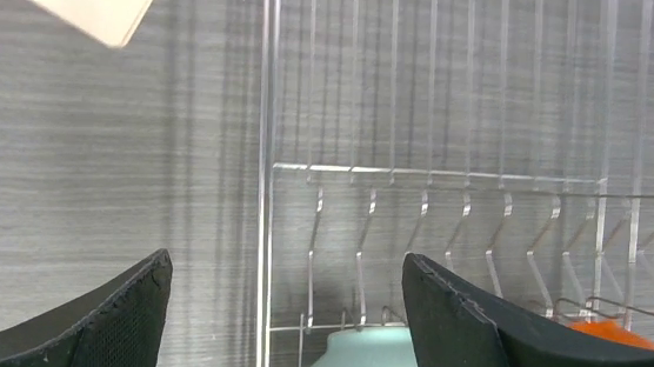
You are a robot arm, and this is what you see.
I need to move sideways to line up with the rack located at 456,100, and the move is 12.6 cm to the right.
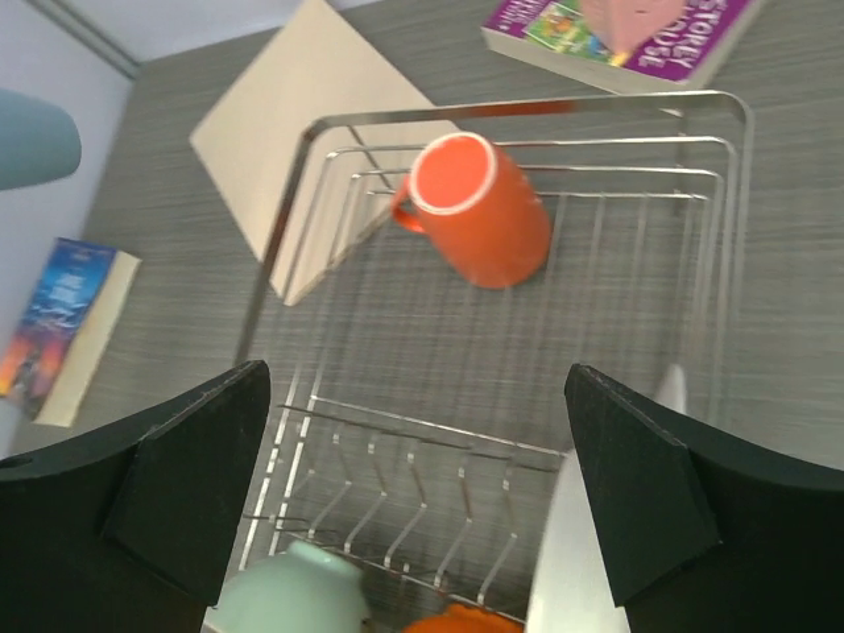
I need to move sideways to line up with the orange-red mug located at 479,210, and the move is 3.5 cm to the right.
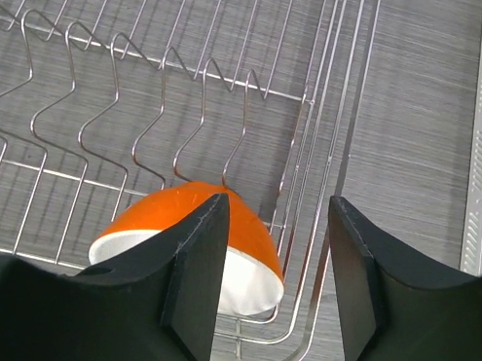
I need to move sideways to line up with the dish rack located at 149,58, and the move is 11.8 cm to the left.
